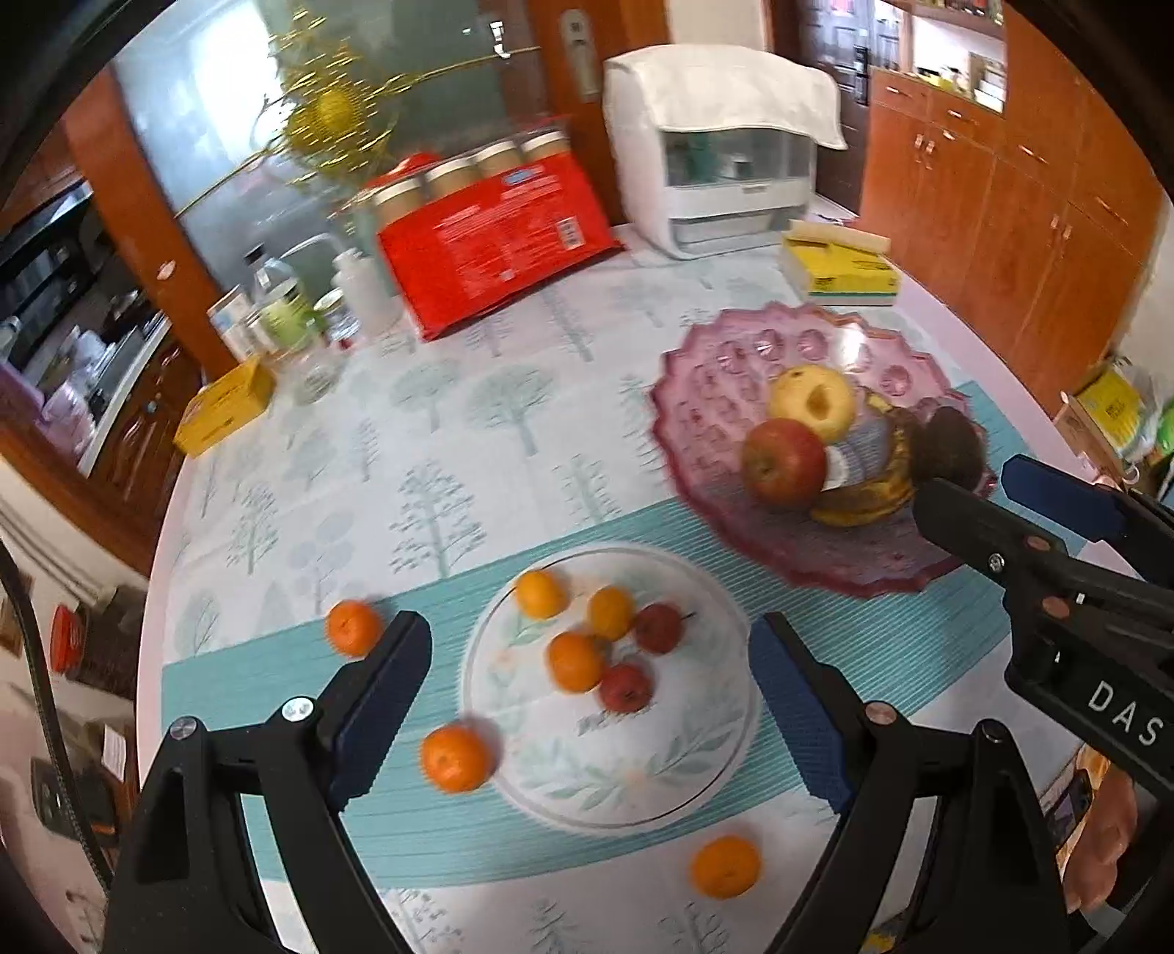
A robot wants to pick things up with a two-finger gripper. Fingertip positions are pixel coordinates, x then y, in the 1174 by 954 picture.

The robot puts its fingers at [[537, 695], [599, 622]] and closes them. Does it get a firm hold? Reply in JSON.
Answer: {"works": false, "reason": "blocked"}

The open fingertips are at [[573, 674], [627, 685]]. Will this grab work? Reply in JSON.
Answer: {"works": false, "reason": "too_narrow"}

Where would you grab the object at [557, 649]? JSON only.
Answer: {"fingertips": [[541, 658], [664, 692]]}

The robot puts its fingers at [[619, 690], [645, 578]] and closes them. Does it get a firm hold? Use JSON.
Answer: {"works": false, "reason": "blocked"}

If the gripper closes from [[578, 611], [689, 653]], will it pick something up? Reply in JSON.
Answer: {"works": true}

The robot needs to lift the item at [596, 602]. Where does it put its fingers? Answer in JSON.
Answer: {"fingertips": [[573, 616], [698, 642]]}

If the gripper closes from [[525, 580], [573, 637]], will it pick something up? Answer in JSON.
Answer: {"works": false, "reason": "blocked"}

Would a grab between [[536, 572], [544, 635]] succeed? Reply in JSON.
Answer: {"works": true}

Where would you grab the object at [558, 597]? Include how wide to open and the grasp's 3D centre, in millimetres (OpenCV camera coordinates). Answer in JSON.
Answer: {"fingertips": [[514, 623], [576, 580]], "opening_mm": 53, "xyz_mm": [-27, 72, 306]}

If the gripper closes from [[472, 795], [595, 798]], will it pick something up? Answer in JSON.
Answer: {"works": false, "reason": "finger_hits_object"}

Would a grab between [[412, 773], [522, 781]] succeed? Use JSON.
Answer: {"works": true}

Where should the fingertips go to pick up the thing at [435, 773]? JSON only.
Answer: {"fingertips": [[463, 713], [464, 806]]}

